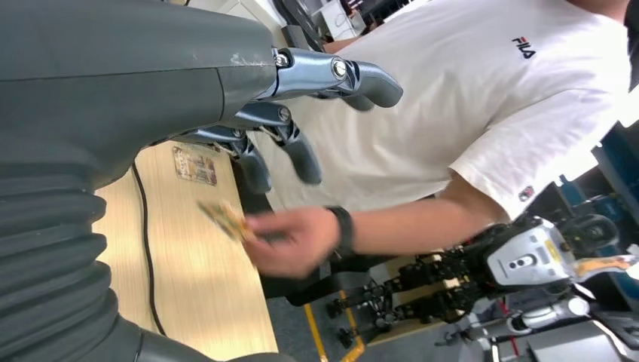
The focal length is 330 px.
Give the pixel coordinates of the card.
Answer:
(224,219)

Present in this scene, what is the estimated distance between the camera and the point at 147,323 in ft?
1.205
